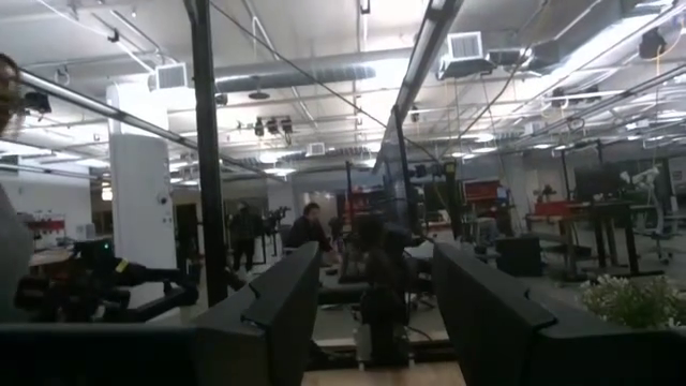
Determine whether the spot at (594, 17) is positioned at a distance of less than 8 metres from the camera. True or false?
True.
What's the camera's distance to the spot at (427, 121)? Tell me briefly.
5.2 metres from the camera.
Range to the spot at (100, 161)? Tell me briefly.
Looks like 4.7 metres.
